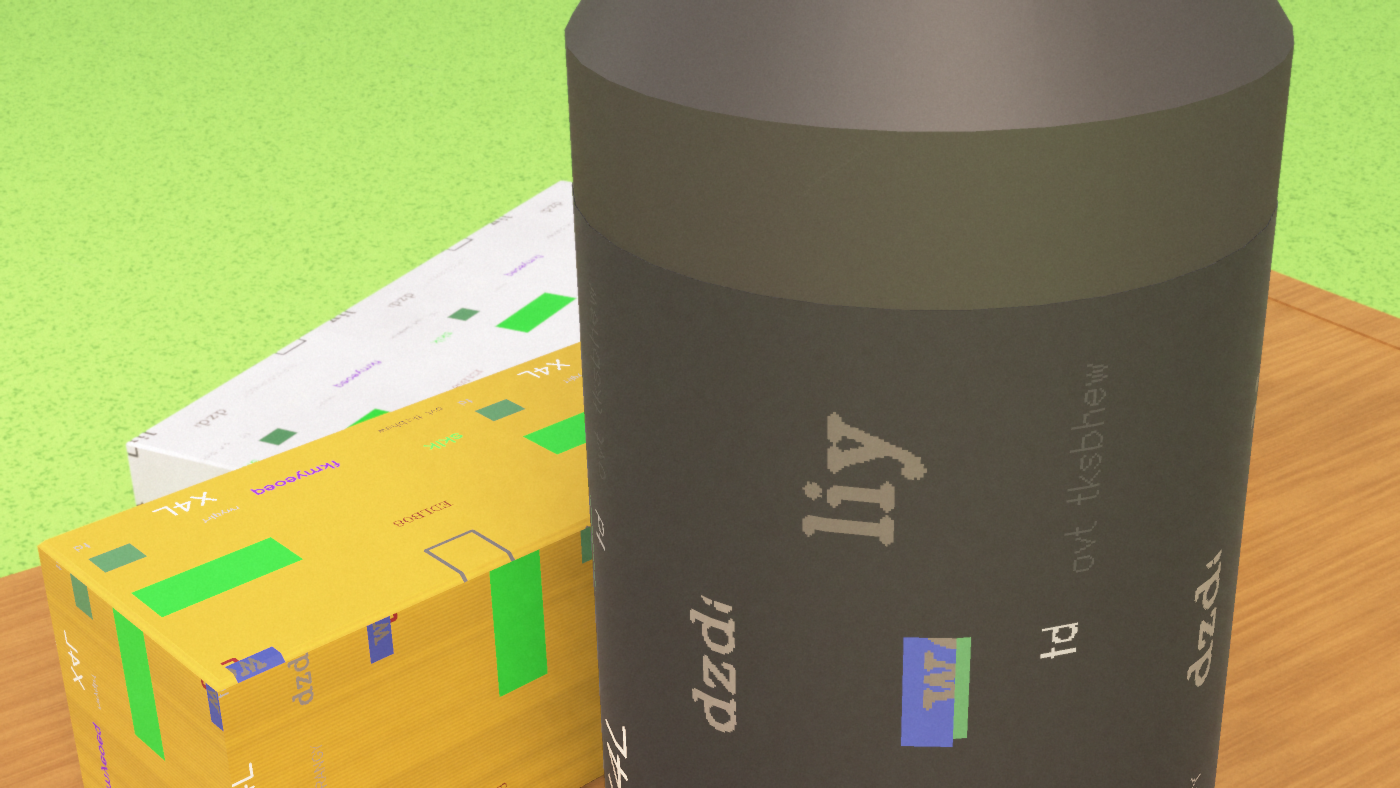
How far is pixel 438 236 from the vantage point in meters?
0.983

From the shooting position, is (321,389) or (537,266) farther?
(537,266)

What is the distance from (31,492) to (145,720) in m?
0.555

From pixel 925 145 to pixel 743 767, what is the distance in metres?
0.064

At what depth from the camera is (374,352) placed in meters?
0.724

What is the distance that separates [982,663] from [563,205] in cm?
70.0

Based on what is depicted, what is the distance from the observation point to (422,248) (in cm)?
96.8

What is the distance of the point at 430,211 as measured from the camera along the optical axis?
1015 mm

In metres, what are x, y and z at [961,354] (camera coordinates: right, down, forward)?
(0.021, -0.003, 0.161)

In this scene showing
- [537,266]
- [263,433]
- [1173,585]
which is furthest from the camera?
[537,266]

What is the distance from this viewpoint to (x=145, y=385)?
832 millimetres

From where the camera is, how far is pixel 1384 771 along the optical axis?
0.820 ft

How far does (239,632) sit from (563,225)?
63.1cm

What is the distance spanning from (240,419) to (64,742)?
0.421 metres

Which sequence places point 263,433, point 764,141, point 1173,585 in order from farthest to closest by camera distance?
point 263,433, point 1173,585, point 764,141

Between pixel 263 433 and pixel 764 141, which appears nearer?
pixel 764 141

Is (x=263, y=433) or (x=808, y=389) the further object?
(x=263, y=433)

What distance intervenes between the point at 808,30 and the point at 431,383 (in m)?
0.553

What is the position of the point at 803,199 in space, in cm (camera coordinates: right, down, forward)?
(0.8, -1.6, 15.8)

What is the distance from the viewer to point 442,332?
73.9 cm

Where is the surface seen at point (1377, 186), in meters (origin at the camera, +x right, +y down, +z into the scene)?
(0.349, -0.107, 1.015)

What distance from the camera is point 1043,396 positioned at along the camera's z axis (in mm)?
163

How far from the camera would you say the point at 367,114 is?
1168 mm
